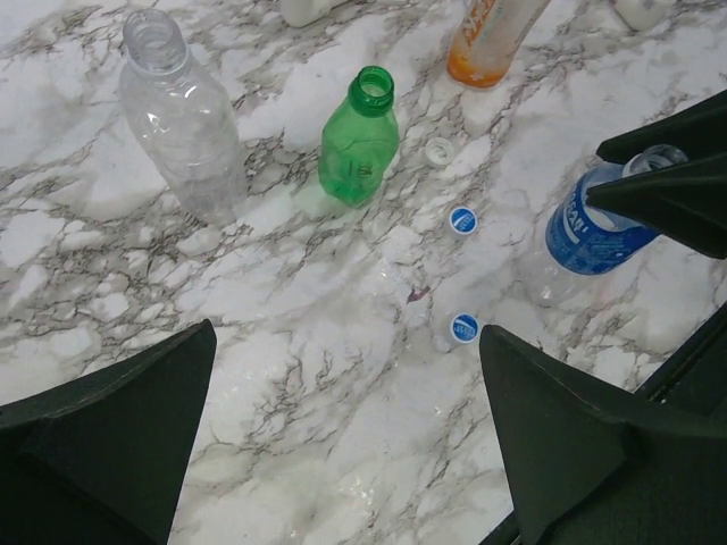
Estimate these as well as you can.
### If the orange bottle at column 489, row 44 were pushed a little toward the left edge of the frame, would it get farther from the centre?
no

### Sweeping sideways from the photo's centre, which direction gets you to the orange bottle at column 489, row 44 before you hit the edge, left or right?
right

### If a label said the green bottle at column 358, row 142 is longer than the whitish cap at column 440, row 149, would the label be inaccurate?
no

### Would the green bottle at column 358, row 142 slide through a gap that the whitish cap at column 440, row 149 only barely fits through?
no

